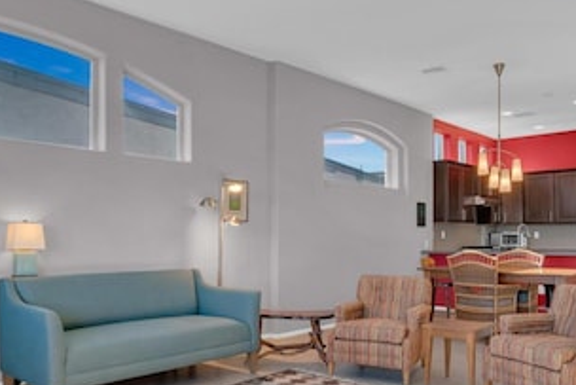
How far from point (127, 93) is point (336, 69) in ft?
8.37

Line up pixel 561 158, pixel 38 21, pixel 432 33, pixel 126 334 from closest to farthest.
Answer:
pixel 126 334 < pixel 38 21 < pixel 432 33 < pixel 561 158

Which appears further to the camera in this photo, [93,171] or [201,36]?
[201,36]

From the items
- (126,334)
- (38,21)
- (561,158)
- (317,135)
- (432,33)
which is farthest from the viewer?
(561,158)

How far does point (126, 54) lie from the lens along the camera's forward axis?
5015mm

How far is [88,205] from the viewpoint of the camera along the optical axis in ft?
15.1

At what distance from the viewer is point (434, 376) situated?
451 cm

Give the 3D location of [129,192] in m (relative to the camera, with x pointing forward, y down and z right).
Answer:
(4.93, 0.01, -1.44)

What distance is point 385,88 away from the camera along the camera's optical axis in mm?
7383

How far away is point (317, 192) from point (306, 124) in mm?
834

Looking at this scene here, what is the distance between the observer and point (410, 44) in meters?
5.70

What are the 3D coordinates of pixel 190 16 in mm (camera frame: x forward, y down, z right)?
(5056, -1570, -885)

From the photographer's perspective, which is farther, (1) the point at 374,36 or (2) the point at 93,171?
(1) the point at 374,36

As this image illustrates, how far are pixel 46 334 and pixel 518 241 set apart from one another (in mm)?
8714

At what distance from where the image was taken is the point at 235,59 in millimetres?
6000

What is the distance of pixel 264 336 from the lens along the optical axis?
6.06 metres

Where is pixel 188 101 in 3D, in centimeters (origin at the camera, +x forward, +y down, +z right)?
(552, -89, -100)

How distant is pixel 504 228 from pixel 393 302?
269 inches

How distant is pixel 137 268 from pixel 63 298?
3.21ft

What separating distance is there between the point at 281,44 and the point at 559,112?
513 centimetres

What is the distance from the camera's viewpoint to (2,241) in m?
4.10

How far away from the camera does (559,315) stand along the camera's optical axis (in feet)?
13.3
